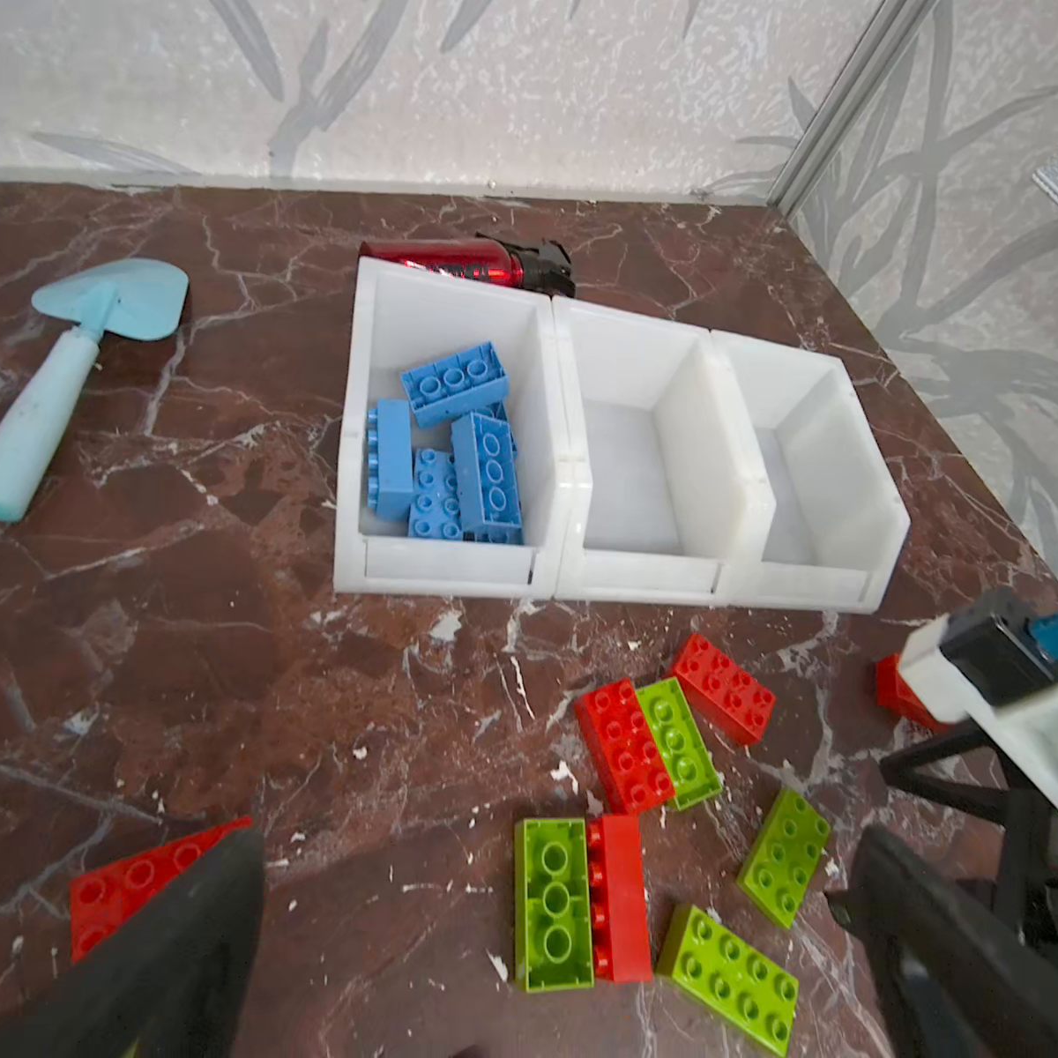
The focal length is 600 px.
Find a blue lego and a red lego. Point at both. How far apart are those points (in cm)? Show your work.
Blue lego: pixel (450, 387), depth ≈ 37.7 cm
Red lego: pixel (727, 696), depth ≈ 35.8 cm
Offset across the image ≈ 24.6 cm
Depth offset = 37.7 - 35.8 = 1.9 cm
Distance = √(offset across the image² + depth offset²) = √(24.6² + 1.9²) = 24.7 cm
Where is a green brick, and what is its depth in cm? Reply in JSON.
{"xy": [710, 960], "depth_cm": 28.6}
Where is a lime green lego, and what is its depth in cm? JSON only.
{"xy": [551, 861], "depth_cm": 29.1}
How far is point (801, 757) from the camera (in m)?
0.378
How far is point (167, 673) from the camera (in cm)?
29.0
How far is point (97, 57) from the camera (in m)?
0.401
